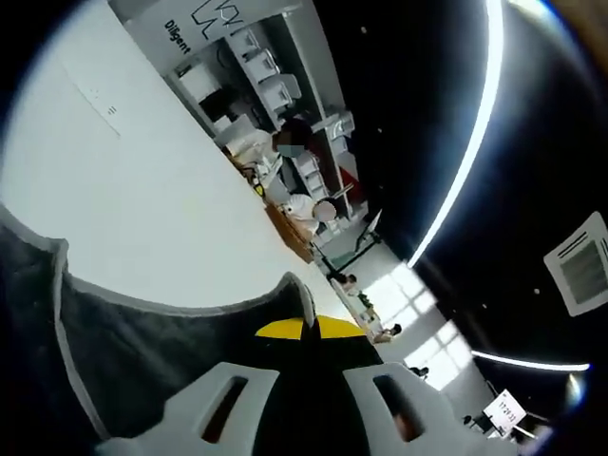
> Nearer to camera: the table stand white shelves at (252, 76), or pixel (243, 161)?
Pixel (243, 161)
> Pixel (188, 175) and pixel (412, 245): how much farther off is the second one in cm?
412 cm
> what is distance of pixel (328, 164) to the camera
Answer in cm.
320 cm
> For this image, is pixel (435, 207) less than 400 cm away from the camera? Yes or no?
Yes
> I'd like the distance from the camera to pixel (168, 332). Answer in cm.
9 cm
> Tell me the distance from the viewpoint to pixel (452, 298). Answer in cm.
388 cm
